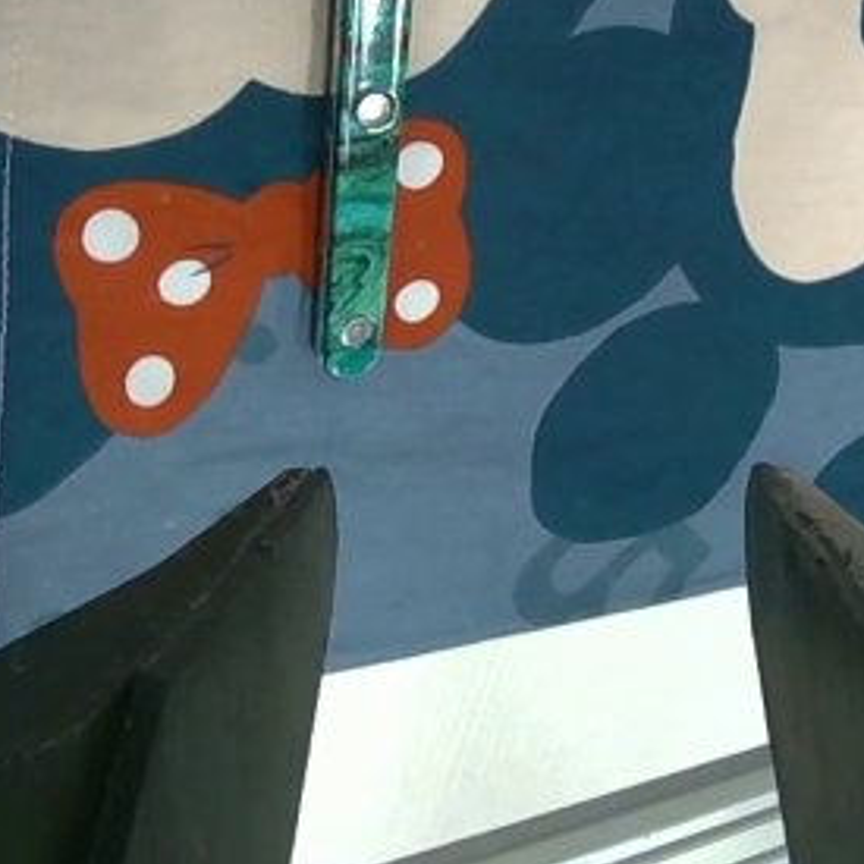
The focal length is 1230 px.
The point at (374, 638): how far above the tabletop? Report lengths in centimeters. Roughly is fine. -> 0 centimeters
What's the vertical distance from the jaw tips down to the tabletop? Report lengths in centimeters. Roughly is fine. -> 9 centimeters
